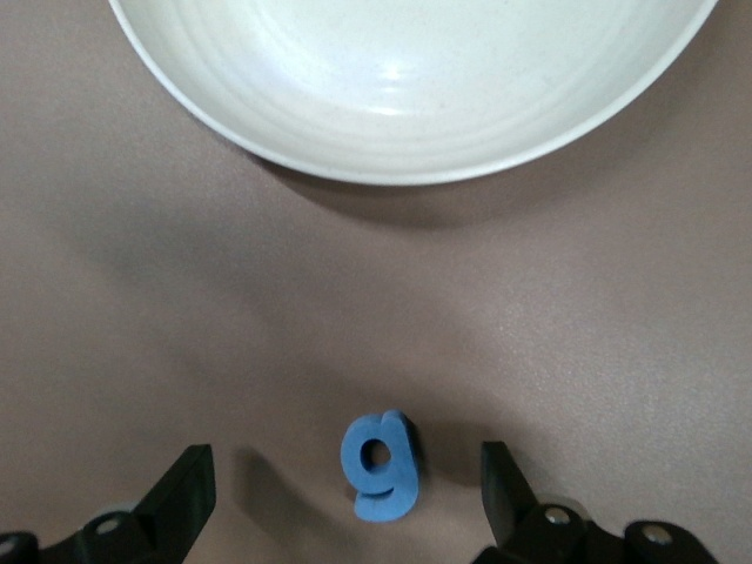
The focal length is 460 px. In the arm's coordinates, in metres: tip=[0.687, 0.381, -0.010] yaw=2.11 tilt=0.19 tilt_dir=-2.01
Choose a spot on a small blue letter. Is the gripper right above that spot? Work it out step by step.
Small blue letter: at (388, 487)
Going straight down, the gripper lands at: (348, 449)
Error right in the image ≈ 0.016 m
Error up in the image ≈ -0.007 m
Image right, in the arm's axes = (cos(yaw), sin(yaw)) = (cos(2.11), sin(2.11)) = (-0.513, 0.858)
Image up, in the arm's axes = (-sin(yaw), cos(yaw)) = (-0.858, -0.513)
Move = error right · image right + error up · image up = 0.016 · (-0.513, 0.858) + (-0.007) · (-0.858, -0.513) = (-0.002, 0.017) m
New position = tip + move = (0.687, 0.381) + (-0.002, 0.017) = (0.685, 0.398) m
Length of the move = √((-0.002)² + 0.017²) = 0.017 m
Lined up (within 0.02 m)? 0.017 < 0.02, so yes
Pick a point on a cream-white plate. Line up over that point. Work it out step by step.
Cream-white plate: at (358, 91)
Going straight down, the gripper lands at: (348, 449)
Error right in the image ≈ 0.007 m
Error up in the image ≈ 0.125 m
Image right, in the arm's axes = (cos(yaw), sin(yaw)) = (cos(2.11), sin(2.11)) = (-0.513, 0.858)
Image up, in the arm's axes = (-sin(yaw), cos(yaw)) = (-0.858, -0.513)
Move = error right · image right + error up · image up = 0.007 · (-0.513, 0.858) + 0.125 · (-0.858, -0.513) = (-0.111, -0.058) m
New position = tip + move = (0.687, 0.381) + (-0.111, -0.058) = (0.576, 0.323) m
Length of the move = √((-0.111)² + (-0.058)²) = 0.125 m
Already lined up (within 0.02 m)? 0.125 ≥ 0.02, so no
